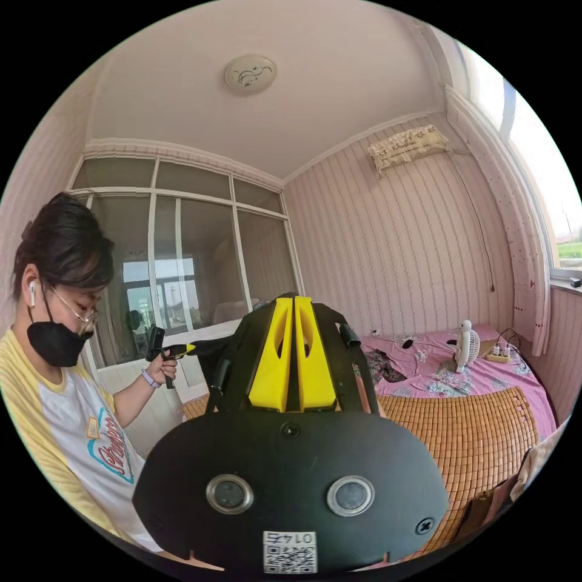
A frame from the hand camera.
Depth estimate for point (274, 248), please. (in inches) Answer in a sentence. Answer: Point (274, 248) lies at roughly 96.1 in from the camera.
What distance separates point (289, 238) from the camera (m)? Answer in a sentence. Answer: The distance from the camera to point (289, 238) is 2.620 m.
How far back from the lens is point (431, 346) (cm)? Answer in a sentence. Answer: The z-distance from the camera to point (431, 346) is 126.4 cm.
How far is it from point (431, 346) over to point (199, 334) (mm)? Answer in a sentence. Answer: In the real scene, point (431, 346) and point (199, 334) are separated by 2199 mm, point to point.
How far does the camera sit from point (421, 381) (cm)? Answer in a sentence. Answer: Point (421, 381) is at a depth of 88.4 cm.
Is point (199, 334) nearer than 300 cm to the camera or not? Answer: Yes
